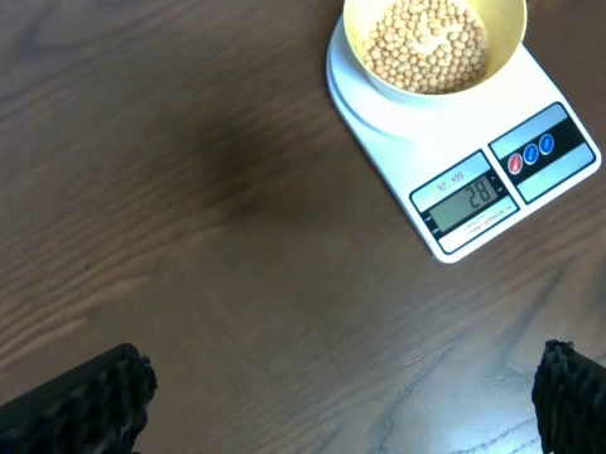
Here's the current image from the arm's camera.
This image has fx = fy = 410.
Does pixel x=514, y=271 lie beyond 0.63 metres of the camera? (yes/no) No.
